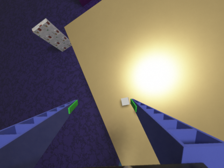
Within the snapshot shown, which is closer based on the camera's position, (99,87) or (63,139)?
(99,87)

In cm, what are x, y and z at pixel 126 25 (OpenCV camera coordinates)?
(8.1, -33.1, 50.9)

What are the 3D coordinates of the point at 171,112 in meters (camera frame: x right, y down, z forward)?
(0.255, 0.125, 0.387)

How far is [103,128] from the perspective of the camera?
48.39 inches

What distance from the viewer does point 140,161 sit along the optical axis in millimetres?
384

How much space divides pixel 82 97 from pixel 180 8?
4.456 ft

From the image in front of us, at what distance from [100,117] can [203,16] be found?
128.9 centimetres

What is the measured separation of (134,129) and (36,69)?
2081 mm

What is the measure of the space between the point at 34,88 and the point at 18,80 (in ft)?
1.650

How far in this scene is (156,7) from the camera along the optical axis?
48.2cm

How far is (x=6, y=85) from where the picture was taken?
1.856m

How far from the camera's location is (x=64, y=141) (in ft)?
4.384

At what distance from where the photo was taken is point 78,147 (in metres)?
1.269

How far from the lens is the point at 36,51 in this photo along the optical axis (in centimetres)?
180.1

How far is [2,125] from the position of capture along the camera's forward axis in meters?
1.700

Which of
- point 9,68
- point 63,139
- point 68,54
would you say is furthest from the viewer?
point 9,68

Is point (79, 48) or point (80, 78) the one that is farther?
point (80, 78)

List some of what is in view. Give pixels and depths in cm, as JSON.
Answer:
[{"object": "cube", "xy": [125, 101], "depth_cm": 41.0}]
